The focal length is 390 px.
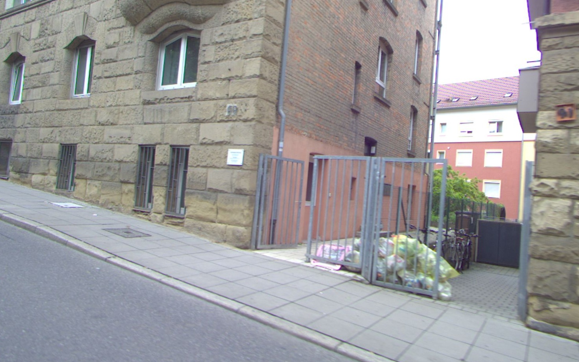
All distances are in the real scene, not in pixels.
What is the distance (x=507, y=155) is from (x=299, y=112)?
33421 mm

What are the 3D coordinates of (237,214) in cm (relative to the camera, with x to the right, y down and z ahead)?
(-100, 63, 766)

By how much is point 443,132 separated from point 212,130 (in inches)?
1449

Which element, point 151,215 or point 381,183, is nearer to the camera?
point 381,183

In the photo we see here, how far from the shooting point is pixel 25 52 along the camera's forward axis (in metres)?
13.5

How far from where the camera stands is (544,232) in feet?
15.5

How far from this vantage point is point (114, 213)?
9.65m

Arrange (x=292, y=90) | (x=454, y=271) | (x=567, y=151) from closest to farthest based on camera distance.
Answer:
(x=567, y=151)
(x=292, y=90)
(x=454, y=271)

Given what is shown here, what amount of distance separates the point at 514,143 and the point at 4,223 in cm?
3839

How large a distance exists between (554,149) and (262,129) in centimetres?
500

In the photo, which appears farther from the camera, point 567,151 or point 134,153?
point 134,153

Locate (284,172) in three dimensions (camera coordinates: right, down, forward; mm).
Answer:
(-92, -176, 8518)

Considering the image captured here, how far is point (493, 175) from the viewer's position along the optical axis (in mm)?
36248

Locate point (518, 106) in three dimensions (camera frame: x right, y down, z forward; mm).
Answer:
(5645, -1776, 9210)

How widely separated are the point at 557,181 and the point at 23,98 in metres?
14.9

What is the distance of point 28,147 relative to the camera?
12.8 m

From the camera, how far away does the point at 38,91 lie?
12.7m

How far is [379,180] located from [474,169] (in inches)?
1401

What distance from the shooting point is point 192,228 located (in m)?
8.41

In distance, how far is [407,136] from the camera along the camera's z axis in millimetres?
15559

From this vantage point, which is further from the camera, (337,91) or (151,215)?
(337,91)

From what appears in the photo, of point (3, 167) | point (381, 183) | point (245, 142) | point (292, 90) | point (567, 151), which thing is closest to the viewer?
point (567, 151)

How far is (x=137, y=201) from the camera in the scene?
9.70 metres
